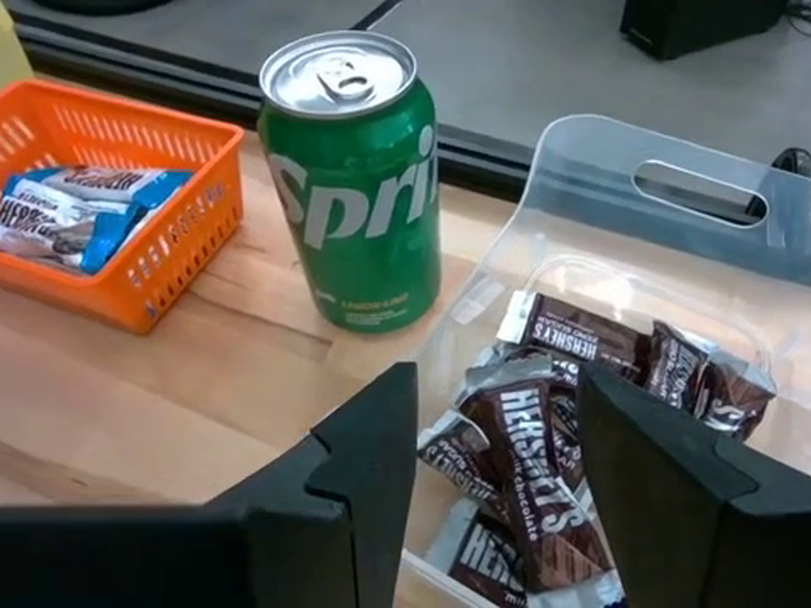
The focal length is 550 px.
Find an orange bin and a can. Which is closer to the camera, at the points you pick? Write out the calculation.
Orange bin: at (46, 125), depth ≈ 31.8 cm
Can: at (347, 119), depth ≈ 17.7 cm
Compare the depths: 17.7 < 31.8
Answer: can
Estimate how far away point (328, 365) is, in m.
0.26
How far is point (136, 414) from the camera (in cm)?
24.4
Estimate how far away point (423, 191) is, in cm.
21.2
